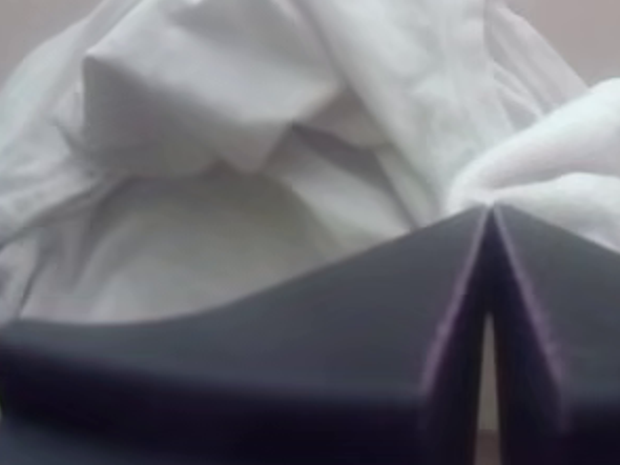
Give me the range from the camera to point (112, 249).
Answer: About 417 millimetres from the camera.
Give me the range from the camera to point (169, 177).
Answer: About 404 millimetres from the camera.
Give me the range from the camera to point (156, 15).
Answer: About 322 millimetres from the camera.
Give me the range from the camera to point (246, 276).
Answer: About 372 millimetres from the camera.
